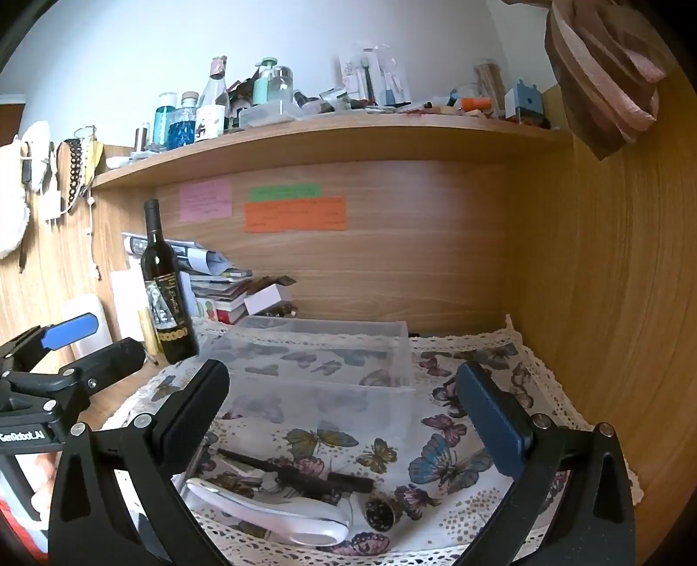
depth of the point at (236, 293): 0.456 m
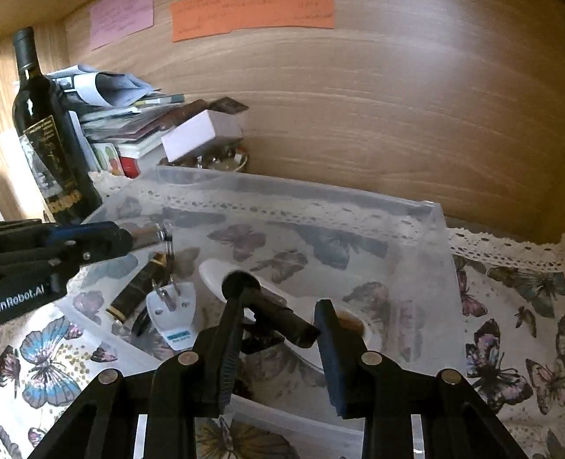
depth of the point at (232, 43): 0.257 m
